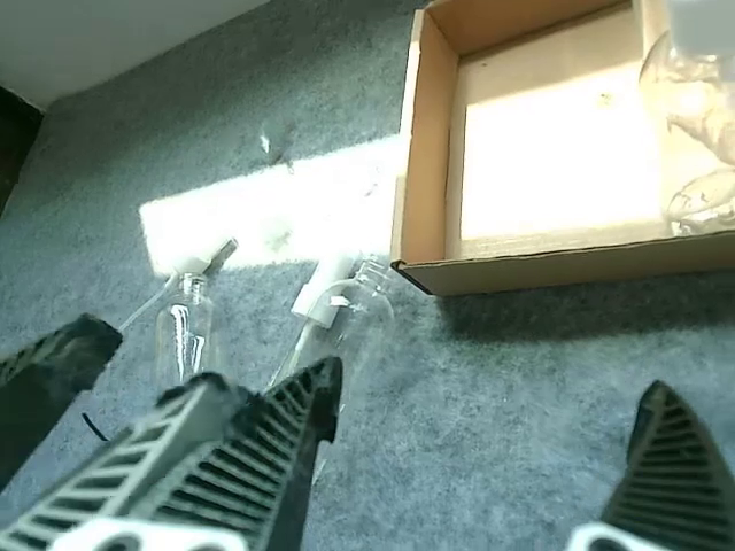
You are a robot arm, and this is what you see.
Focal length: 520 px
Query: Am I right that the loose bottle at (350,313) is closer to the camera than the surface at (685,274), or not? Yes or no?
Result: no
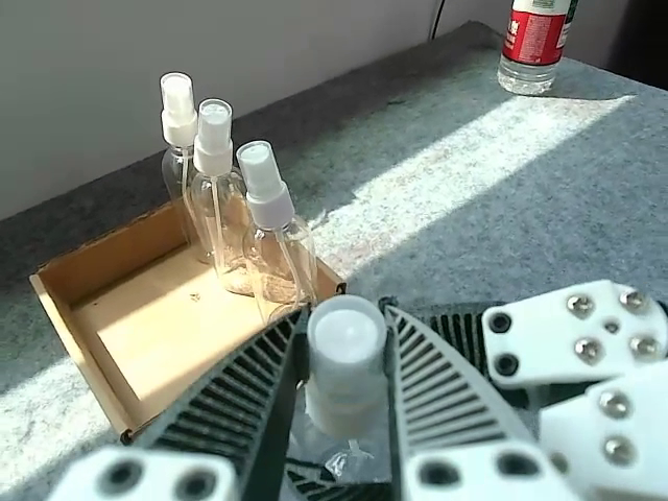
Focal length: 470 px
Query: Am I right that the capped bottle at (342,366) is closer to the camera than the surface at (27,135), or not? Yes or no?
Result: yes
